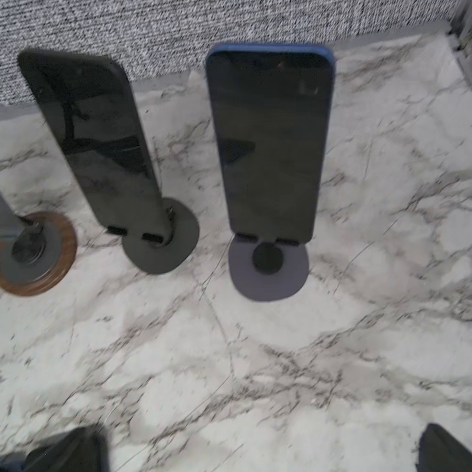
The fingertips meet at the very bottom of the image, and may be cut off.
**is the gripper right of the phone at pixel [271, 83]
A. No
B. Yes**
A

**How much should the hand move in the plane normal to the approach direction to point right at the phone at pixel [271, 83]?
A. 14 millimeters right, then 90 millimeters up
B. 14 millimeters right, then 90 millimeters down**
A

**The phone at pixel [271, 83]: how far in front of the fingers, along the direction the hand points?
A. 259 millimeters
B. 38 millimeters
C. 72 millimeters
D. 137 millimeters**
D

